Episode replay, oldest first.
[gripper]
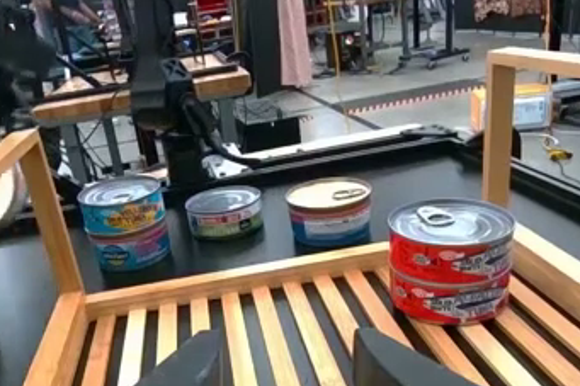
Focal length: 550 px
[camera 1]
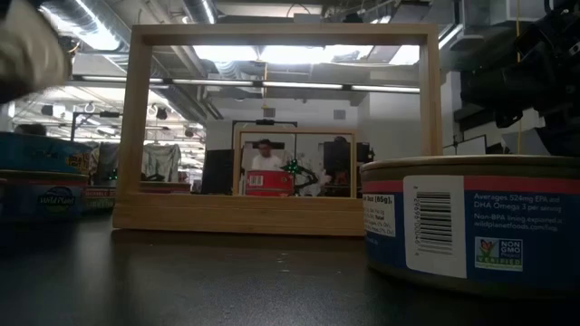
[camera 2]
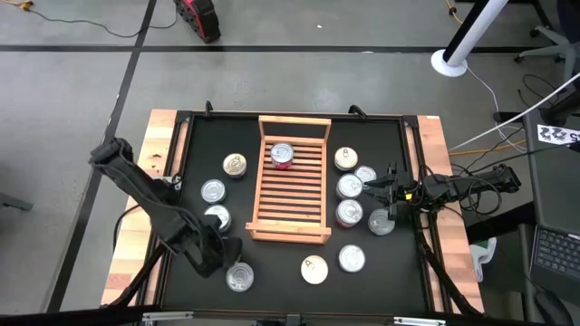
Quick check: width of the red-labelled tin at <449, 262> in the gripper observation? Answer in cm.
8.0 cm
